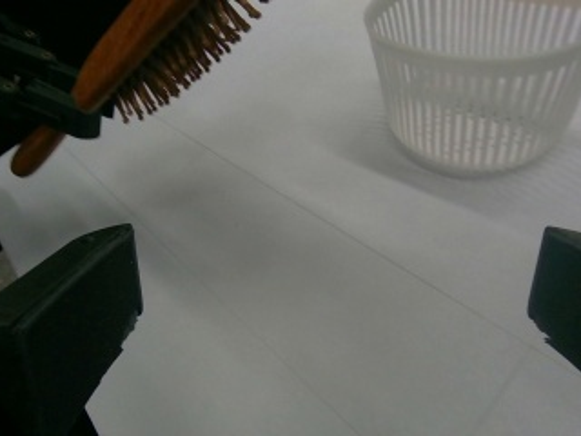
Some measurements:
Input: Estimate depth: the basket at (494, 82). Give it in metres.
Output: I'd say 0.207m.
Input: Where along the depth axis is pixel (305, 24), counting from the camera (metres)?
Output: Close to 0.475m.
Input: what is distance of pixel (384, 202) to the camera
Give it in metres.
Output: Maybe 0.285m.
Input: Does pixel (315, 46) lie beyond 0.2m of the camera?
Output: yep
Input: Depth estimate for pixel (344, 415), please. Give it in metres.
Output: It's roughly 0.210m from the lens.
Input: Quick check: how far is the basket at (494, 82) from pixel (315, 46) (metres)?
Output: It comes to 0.274m.
